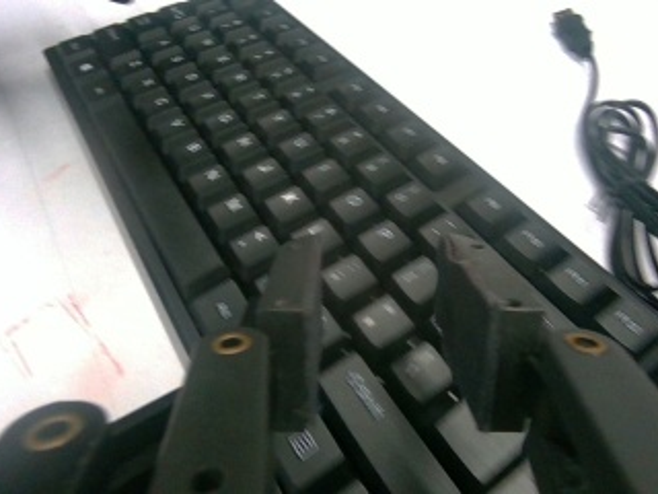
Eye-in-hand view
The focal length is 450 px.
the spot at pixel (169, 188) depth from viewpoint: 17.5 cm.
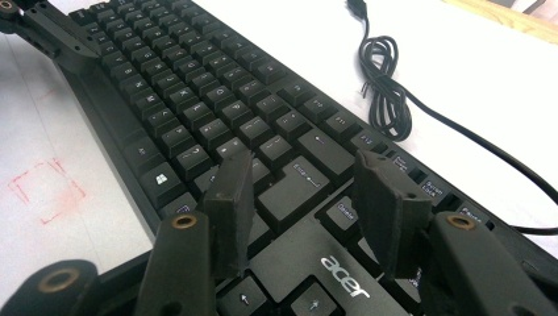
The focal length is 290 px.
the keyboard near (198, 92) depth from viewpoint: 18.8 cm.
